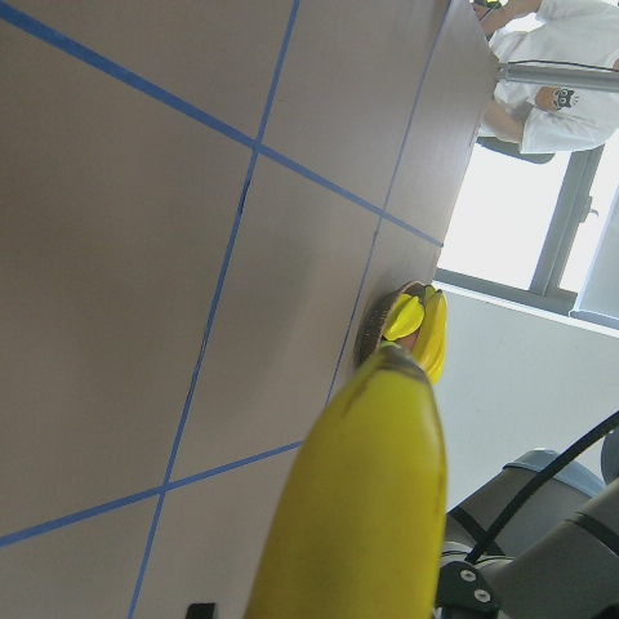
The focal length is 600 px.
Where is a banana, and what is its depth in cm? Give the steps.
Location: (352, 547)
Opposite edges: (288, 477), (443, 497)
Size in pixels = √((443 - 288)² + (497 - 477)²) = 156 px
Physical size ≈ 3.5 cm
Depth = focal length × physical size / size in pixels = 600 × 3.5 / 156 = 13.5 cm
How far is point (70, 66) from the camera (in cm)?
42.9
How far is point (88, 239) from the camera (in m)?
0.490
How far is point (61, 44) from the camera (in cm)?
41.8
